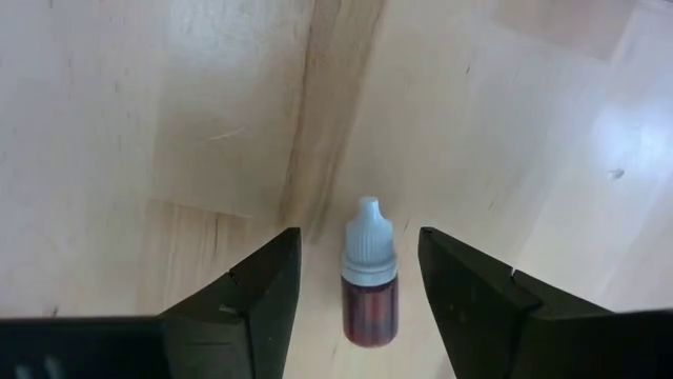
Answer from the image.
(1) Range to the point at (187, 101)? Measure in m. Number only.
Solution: 0.100
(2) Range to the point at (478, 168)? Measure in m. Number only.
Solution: 0.116
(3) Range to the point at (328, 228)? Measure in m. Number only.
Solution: 0.117
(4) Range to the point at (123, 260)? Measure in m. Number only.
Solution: 0.113
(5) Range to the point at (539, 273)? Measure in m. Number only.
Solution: 0.133
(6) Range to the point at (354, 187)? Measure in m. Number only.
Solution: 0.114
